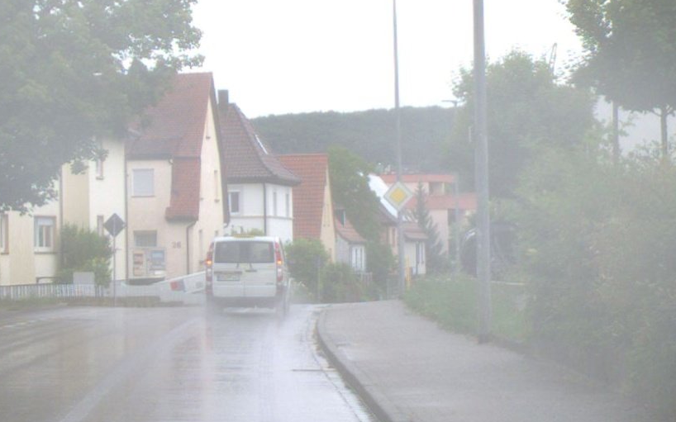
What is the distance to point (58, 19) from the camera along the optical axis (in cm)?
6987

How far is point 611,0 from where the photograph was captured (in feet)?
131

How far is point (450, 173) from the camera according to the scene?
239 feet

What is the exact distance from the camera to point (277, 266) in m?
64.4

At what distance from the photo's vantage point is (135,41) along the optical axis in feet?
217
